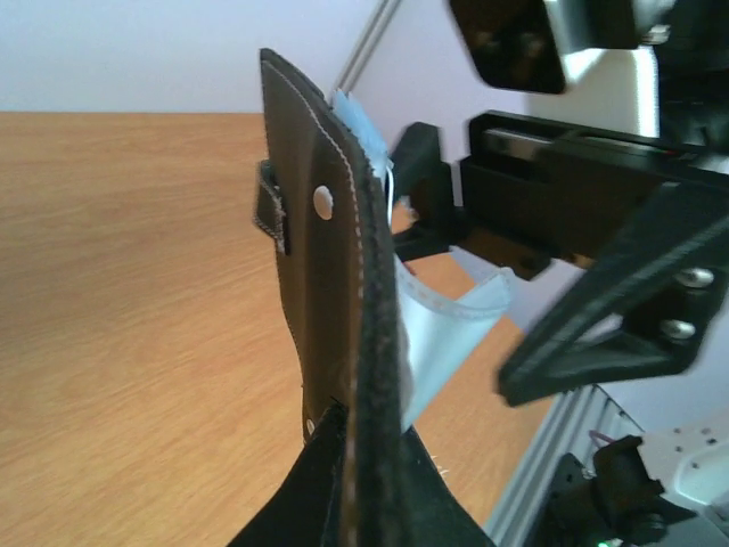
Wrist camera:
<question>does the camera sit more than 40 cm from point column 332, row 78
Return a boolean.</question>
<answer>true</answer>
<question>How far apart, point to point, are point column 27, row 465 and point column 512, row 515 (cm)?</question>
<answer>47.6 cm</answer>
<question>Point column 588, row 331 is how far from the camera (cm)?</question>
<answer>12.2 cm</answer>
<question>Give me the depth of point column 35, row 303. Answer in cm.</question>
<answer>39.5 cm</answer>
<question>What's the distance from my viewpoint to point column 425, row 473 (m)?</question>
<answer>0.064 m</answer>
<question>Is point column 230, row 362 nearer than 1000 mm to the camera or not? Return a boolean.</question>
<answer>true</answer>
